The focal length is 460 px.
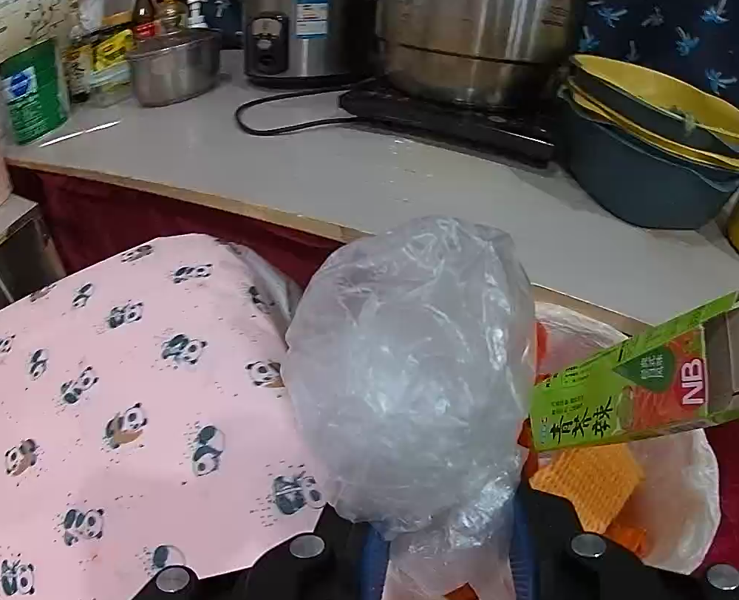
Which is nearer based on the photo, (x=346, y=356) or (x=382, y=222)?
(x=346, y=356)

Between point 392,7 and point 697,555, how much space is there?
0.598 m

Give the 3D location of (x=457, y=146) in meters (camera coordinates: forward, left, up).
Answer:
(0.530, -0.102, 0.190)

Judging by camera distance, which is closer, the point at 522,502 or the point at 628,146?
the point at 522,502

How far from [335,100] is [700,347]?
636 mm

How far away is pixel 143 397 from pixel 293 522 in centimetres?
14.7

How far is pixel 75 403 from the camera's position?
0.289 m

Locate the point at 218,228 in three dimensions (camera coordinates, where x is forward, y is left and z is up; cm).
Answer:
(48.8, 17.1, 8.1)

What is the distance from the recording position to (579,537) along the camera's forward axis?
71mm

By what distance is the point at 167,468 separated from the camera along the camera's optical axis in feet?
0.833

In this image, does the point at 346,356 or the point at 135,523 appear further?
the point at 135,523

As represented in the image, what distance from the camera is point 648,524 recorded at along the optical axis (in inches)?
9.87

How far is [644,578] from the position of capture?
56mm

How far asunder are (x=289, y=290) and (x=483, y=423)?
44.2 cm

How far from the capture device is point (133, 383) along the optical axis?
11.87 inches

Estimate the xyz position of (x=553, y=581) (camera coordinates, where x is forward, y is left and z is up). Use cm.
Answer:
(6.5, -3.1, -5.0)

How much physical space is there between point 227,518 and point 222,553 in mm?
21

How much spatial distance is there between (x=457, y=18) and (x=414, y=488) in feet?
1.646

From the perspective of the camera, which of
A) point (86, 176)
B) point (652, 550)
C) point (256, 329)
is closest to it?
point (652, 550)

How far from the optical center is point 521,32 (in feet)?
1.421

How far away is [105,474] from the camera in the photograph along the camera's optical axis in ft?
0.817

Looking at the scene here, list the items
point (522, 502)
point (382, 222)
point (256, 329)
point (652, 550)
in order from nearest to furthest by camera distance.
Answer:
1. point (522, 502)
2. point (652, 550)
3. point (256, 329)
4. point (382, 222)

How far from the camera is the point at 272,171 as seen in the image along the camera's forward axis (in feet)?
1.554
